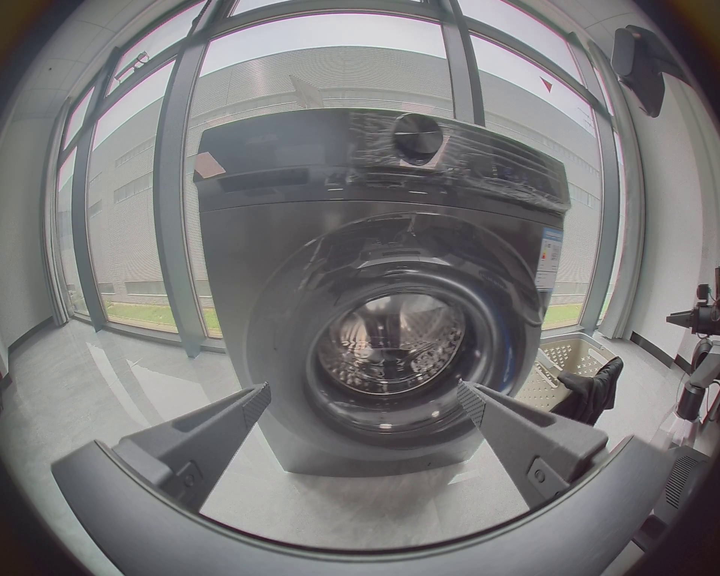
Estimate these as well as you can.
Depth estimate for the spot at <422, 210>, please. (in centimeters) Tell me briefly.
The spot at <422, 210> is at a depth of 21.7 centimeters.
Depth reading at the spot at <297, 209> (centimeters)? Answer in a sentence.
The spot at <297, 209> lies at roughly 21.3 centimeters from the camera.
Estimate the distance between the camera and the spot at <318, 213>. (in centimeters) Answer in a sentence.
The photo places the spot at <318, 213> at a depth of 21.6 centimeters.
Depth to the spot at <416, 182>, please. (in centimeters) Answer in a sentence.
From the lens, the spot at <416, 182> is about 20.3 centimeters away.
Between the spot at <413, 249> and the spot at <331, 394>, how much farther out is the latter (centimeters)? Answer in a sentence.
Behind the spot at <413, 249>, at a greater camera distance, sits the spot at <331, 394>, by 12.5 centimeters.
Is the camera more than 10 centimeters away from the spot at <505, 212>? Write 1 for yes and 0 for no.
1
